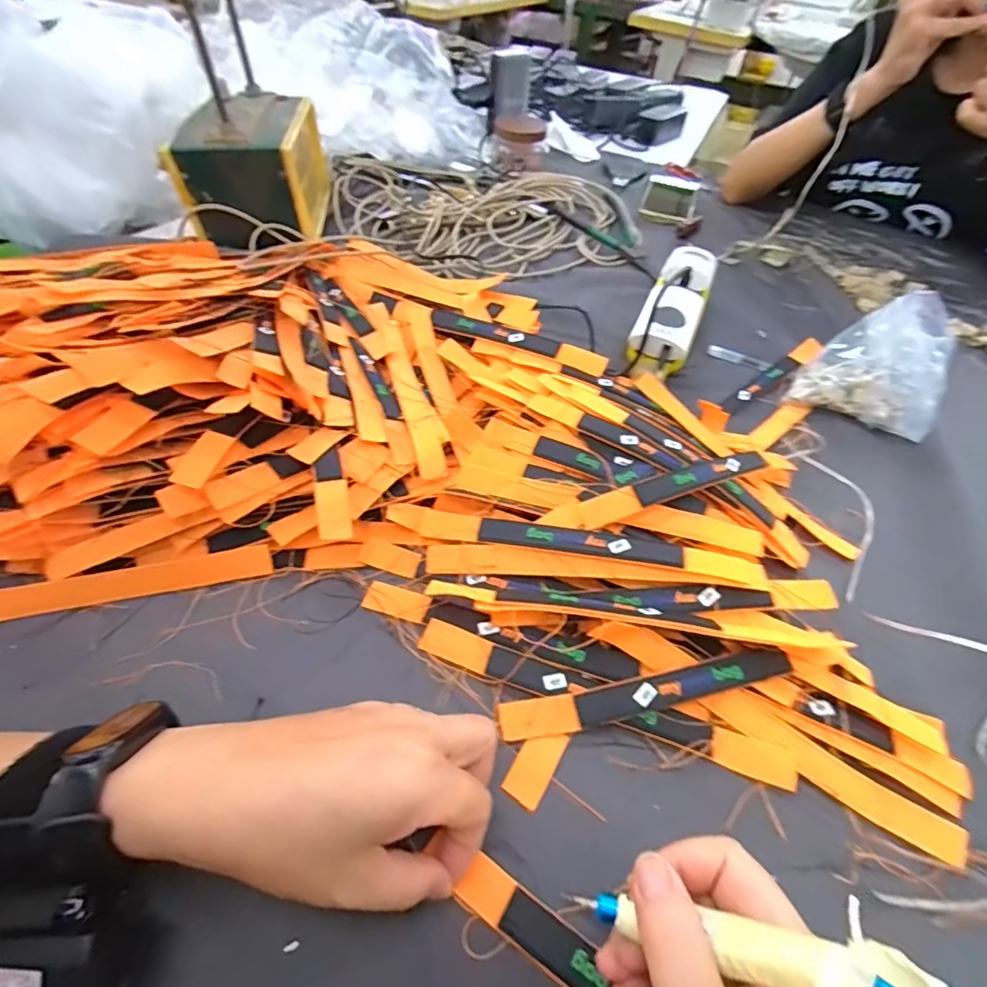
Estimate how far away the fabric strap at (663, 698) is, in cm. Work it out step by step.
Edge pixels: (499, 728), (790, 663)
Actual size ≈ 17.6 cm
Size in the image = sqrt((790 - 499)^2 + (728 - 663)^2) = 298 px
Focal length ≈ 520 px
Depth = focal length * actual size / size in the image = 520 * 17.6 / 298 = 30.7 cm
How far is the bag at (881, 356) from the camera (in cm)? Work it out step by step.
Edge pixels: (794, 377), (934, 424)
Actual size ≈ 14.0 cm
Size in the image = sqrt((934 - 794)^2 + (424 - 377)^2) = 148 px
Depth = focal length * actual size / size in the image = 520 * 14.0 / 148 = 49.2 cm
